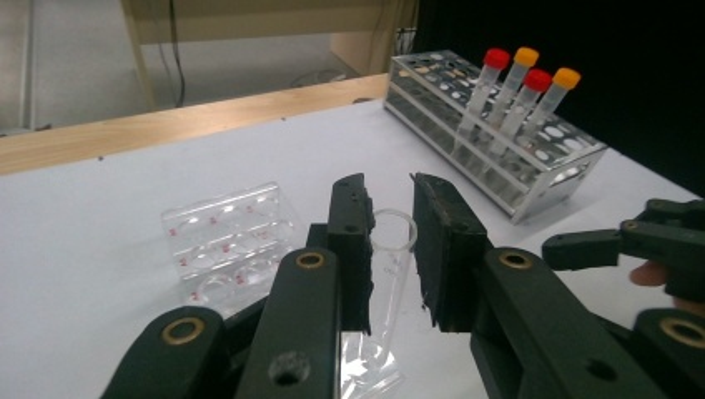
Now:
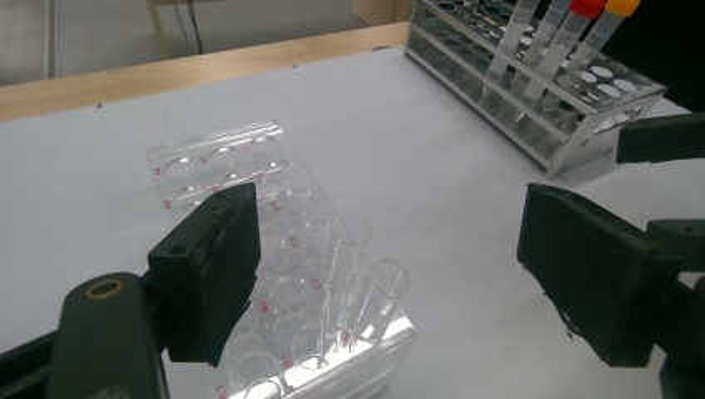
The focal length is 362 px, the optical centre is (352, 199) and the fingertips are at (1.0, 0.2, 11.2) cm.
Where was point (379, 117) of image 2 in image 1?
[363, 168]
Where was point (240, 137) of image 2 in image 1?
[243, 198]
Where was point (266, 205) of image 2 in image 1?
[270, 261]
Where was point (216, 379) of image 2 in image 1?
out of view
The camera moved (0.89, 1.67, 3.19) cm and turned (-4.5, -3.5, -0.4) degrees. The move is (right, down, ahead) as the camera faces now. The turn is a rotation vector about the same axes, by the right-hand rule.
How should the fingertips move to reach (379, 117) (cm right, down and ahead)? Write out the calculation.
In image 1: (363, 168)
Lens distortion: small
With the camera's turn undone = (363, 168) rotated by (4.5, 3.5, 0.4) degrees = (386, 139)
Parallax in y = 139 - 117 = 22 px
Pixels from centre = 139 - 199 = -60 px
Depth = (focal length × move down - pixels from centre × move ahead) / parallax = (362 × 1.67 - (-60) × 3.19) / 22 = (604.54 - (-191.4)) / 22 = 795.94 / 22 = 36.2 cm
Right of the camera = (x - centre x) × depth / focal length = (379 - 352) × 36.2 / 362 = 2.7 cm
Down from the camera = (y - centre y) × depth / focal length = (117 - 199) × 36.2 / 362 = -8.2 cm
Offset = (right, down, depth) - fingertips = (2.7, -8.2, 36.2) - (1.0, 0.2, 11.2) = (1.7, -8.4, 25.0) cm
Would the fingertips close on that exact spot? no
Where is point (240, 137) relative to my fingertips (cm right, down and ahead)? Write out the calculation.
In image 1: (243, 198)
Lens distortion: small
With the camera's turn undone = (243, 198) rotated by (4.5, 3.5, 0.4) degrees = (267, 169)
Parallax in y = 169 - 137 = 32 px
Pixels from centre = 169 - 199 = -30 px
Depth = (focal length × move down - pixels from centre × move ahead) / parallax = (362 × 1.67 - (-30) × 3.19) / 32 = (604.54 - (-95.7)) / 32 = 700.24 / 32 = 21.9 cm
Right of the camera = (x - centre x) × depth / focal length = (240 - 352) × 21.9 / 362 = -6.8 cm
Down from the camera = (y - centre y) × depth / focal length = (137 - 199) × 21.9 / 362 = -3.8 cm
Offset = (right, down, depth) - fingertips = (-6.8, -3.8, 21.9) - (1.0, 0.2, 11.2) = (-7.8, -4.0, 10.7) cm
Would the fingertips close on that exact spot? no
